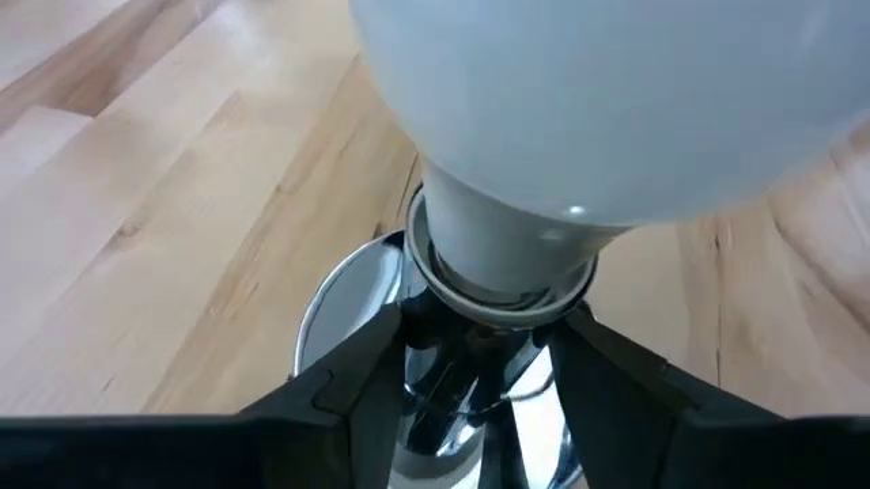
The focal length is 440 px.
Query: Estimate the sideways and vertical offset of the bulb from the gripper's line of sight. I need it in centimeters. Answer in JSON. Use signs: + is right and up.
Result: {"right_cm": 0.7, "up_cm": 5.3}
Query: Where along the depth axis is the bulb, counting from the camera? I need it in centimeters. Answer in JSON.
Result: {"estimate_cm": 4.6}
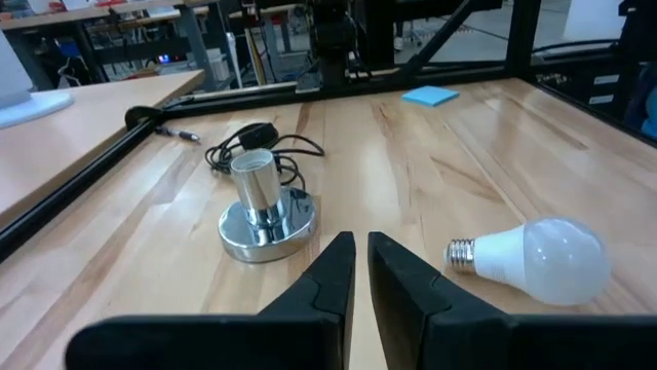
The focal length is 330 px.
Query: Estimate the sideways and vertical offset of the lightbulb from the gripper's line of sight. I need it in centimeters. Answer in JSON. Positive means right and up.
Result: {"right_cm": 11.7, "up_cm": -5.0}
Query: Where along the depth axis is the shiny silver socket at [268, 222], counting from the camera? I need it in centimeters. Answer in JSON.
Result: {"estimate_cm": 30.6}
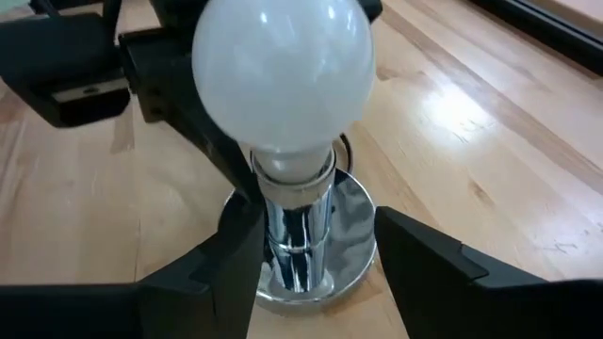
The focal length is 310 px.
Query: Estimate the sideways and vertical offset of the bulb from the gripper's line of sight. I need it in centimeters. Answer in JSON. Use signs: + is right and up.
Result: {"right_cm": -1.4, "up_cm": 5.4}
Query: Where along the depth axis is the bulb, counting from the camera? I need it in centimeters. Answer in JSON.
Result: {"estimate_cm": 7.4}
